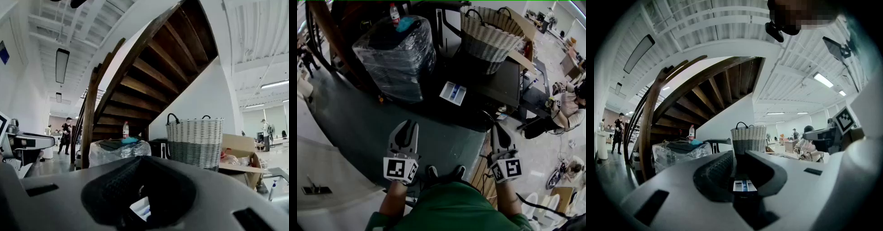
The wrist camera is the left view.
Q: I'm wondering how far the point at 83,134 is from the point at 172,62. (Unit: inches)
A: Around 70.0 inches, point to point.
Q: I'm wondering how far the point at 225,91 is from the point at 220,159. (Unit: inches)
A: Around 47.6 inches, point to point.
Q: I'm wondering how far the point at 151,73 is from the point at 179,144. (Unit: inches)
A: Around 40.6 inches, point to point.
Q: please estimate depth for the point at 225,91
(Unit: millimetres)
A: Roughly 1376 millimetres.
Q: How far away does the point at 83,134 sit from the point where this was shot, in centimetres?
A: It's about 140.4 centimetres away.
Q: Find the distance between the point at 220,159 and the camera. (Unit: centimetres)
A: It's 82.4 centimetres away.
